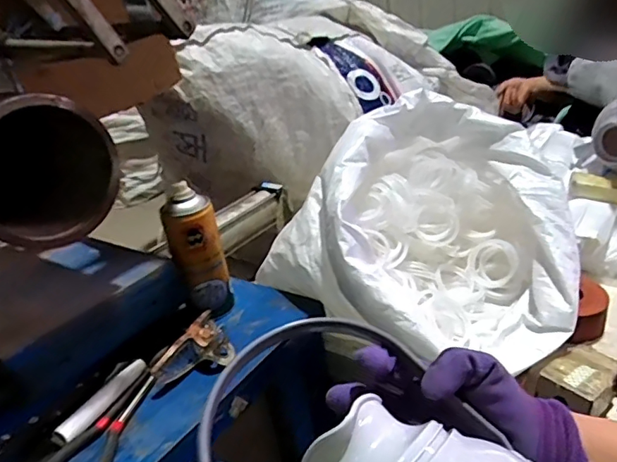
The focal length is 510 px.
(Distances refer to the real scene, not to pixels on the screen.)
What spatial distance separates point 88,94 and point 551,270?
2.087 ft

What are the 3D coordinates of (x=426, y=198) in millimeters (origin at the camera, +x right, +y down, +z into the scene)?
(161, -45, 691)

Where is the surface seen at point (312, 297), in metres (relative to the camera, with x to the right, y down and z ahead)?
(0.007, 0.092, 0.716)

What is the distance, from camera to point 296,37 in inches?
38.07

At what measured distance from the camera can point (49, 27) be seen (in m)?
0.626

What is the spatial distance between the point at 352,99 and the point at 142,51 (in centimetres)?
38.7

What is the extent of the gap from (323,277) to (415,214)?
0.158 m

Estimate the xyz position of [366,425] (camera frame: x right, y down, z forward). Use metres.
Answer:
(0.036, 0.121, 0.319)

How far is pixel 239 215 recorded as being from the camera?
0.814 meters

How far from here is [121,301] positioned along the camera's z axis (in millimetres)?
574

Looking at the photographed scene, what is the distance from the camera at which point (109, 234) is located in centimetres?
257.8

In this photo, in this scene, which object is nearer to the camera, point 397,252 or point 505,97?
point 397,252

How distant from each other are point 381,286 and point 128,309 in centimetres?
28.2

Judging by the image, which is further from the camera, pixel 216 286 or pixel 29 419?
pixel 216 286

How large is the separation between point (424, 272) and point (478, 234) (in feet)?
0.342

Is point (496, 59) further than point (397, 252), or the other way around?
point (496, 59)

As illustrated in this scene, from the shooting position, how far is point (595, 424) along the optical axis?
369mm

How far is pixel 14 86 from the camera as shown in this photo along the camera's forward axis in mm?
627

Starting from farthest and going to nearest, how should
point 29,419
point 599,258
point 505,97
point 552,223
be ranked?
point 505,97
point 599,258
point 552,223
point 29,419

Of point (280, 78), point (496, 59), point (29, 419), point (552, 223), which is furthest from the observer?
point (496, 59)

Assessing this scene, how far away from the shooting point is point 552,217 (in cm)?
63.3

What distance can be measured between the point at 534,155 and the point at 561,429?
0.419 meters

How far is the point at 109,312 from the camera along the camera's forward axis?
0.567m
